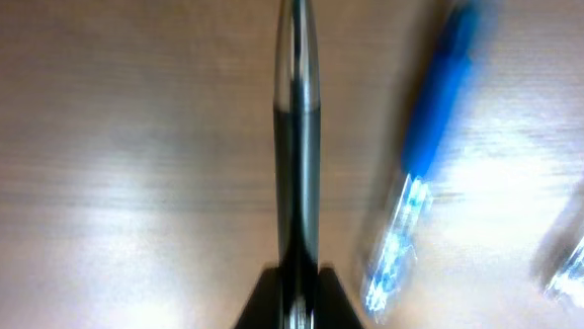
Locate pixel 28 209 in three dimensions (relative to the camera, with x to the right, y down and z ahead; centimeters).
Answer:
(-9.1, 1.6, 11.7)

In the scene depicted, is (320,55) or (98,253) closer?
(320,55)

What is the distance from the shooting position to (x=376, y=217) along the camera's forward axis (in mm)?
125

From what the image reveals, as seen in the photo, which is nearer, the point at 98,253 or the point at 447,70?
the point at 447,70

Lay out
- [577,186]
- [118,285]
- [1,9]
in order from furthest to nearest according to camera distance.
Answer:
[118,285] > [577,186] > [1,9]

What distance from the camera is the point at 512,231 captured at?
0.434ft

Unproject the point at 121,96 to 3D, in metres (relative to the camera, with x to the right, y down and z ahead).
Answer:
(-0.048, -0.019, 0.095)

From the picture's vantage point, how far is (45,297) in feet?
0.473

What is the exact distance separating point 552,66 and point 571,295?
0.441 feet

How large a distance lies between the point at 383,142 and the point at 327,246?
0.050m

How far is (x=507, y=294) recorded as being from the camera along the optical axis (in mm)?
157

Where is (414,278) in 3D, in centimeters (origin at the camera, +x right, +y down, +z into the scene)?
(5.6, 5.2, 14.7)

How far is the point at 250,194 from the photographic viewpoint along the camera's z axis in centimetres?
11.7

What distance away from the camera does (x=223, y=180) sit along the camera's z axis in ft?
0.370

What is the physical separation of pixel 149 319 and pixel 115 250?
48 millimetres

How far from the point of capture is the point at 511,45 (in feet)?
0.295

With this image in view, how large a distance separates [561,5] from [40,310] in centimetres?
22.2

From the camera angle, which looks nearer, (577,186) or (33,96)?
(33,96)

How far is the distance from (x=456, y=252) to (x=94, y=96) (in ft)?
0.479

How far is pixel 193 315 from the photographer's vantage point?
156 mm

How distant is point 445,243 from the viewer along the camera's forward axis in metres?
0.135

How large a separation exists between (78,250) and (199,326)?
0.067 metres

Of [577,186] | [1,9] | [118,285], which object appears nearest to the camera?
[1,9]
